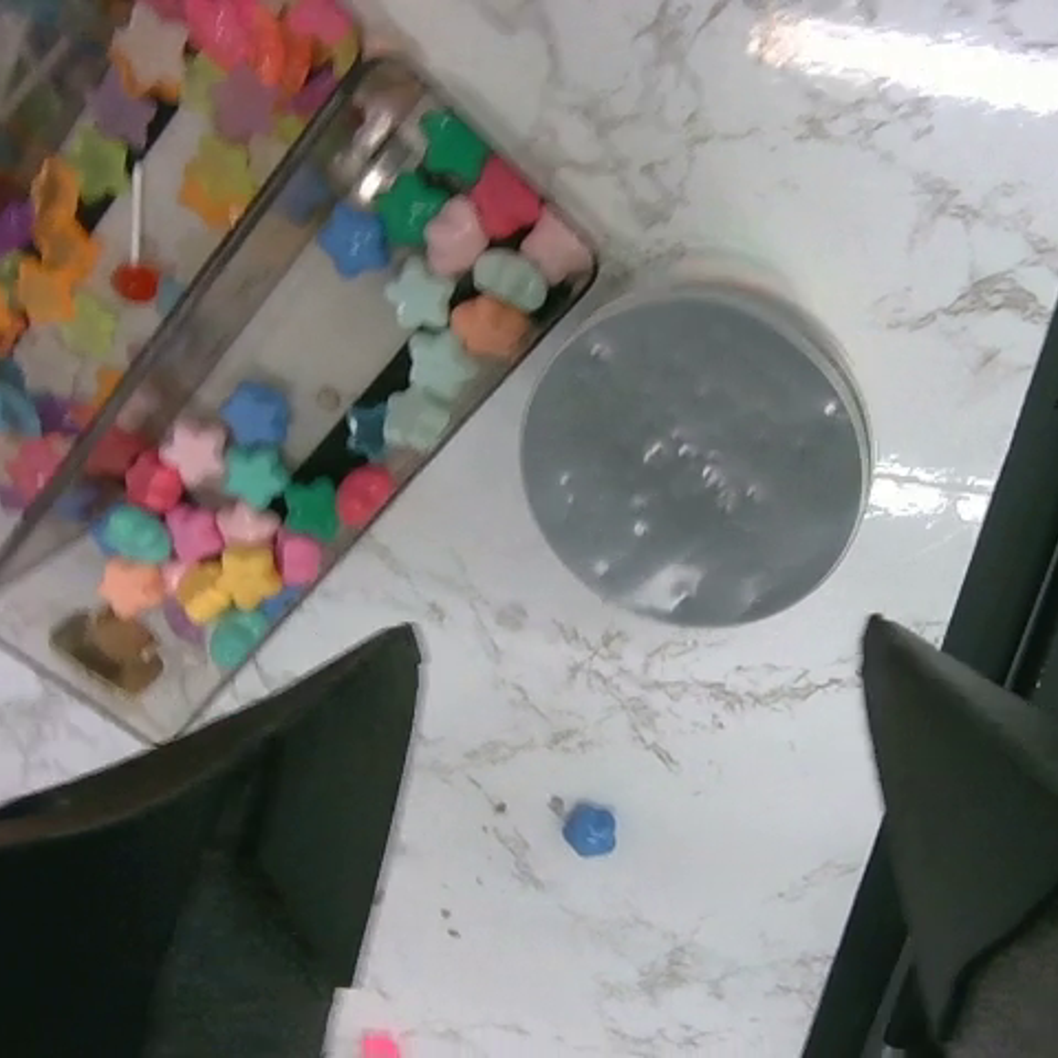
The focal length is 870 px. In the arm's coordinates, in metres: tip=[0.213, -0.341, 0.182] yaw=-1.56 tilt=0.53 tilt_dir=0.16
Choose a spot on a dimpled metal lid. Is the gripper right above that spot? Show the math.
Dimpled metal lid: pixel (695, 435)
Where the gripper would land: (663, 518)
Gap right in the picture ≈ 0.007 m
Gap up in the picture ≈ 0.021 m
Picture right, in the arm's axes = (cos(yaw), sin(yaw)) = (cos(-1.56), sin(-1.56)) = (0.011, -1.000)
Picture up, in the arm's axes = (-sin(yaw), cos(yaw)) = (1.000, 0.011)
Move = gap right · picture right + gap up · picture up = 0.007 · (0.011, -1.000) + 0.021 · (1.000, 0.011) = (0.021, -0.007) m
New position = tip + move = (0.213, -0.341) + (0.021, -0.007) = (0.234, -0.348) m
Distance to move = √(0.021² + (-0.007)²) = 0.022 m
Lined up (within 0.02 m)? 0.022 ≥ 0.02, so no
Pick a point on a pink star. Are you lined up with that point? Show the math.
Pink star: pixel (190, 450)
Where the gripper would land: (663, 518)
Gap right in the picture ≈ -0.174 m
Gap up in the picture ≈ -0.008 m (as if seen from straight overhead; perspective puts the point's pixel above the landing spot)
Picture right, in the arm's axes = (cos(yaw), sin(yaw)) = (cos(-1.56), sin(-1.56)) = (0.011, -1.000)
Picture up, in the arm's axes = (-sin(yaw), cos(yaw)) = (1.000, 0.011)
Move = gap right · picture right + gap up · picture up = -0.174 · (0.011, -1.000) + (-0.008) · (1.000, 0.011) = (-0.010, 0.174) m
New position = tip + move = (0.213, -0.341) + (-0.010, 0.174) = (0.203, -0.167) m
Distance to move = √((-0.010)² + 0.174²) = 0.174 m
Lined up (within 0.02 m)? 0.174 ≥ 0.02, so no
